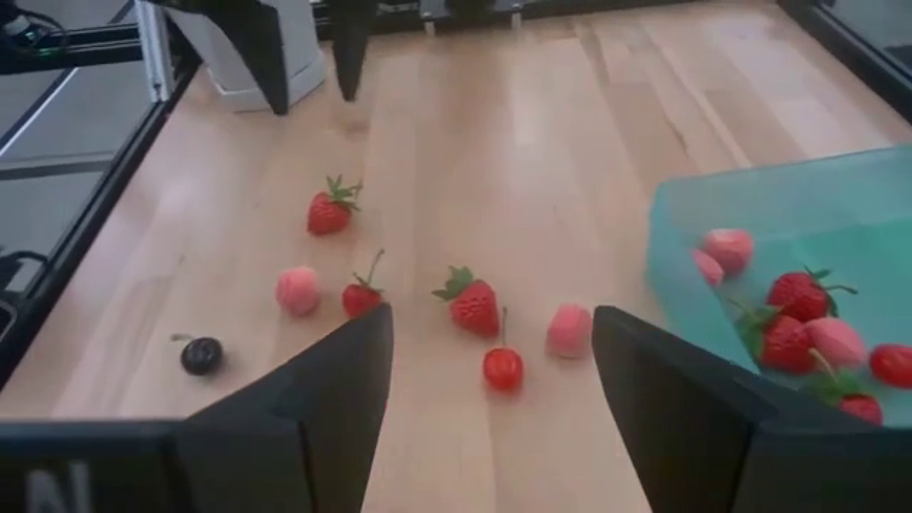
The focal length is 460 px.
Does the extended centerline of the gripper come within 0.04 metres of the small red fruit?
Answer:
No
How far are the gripper fingertips from the red strawberry?
Answer:
0.185 metres
Along the approach vector, what's the offset from the TCP to the small red fruit?
Answer:
0.136 metres
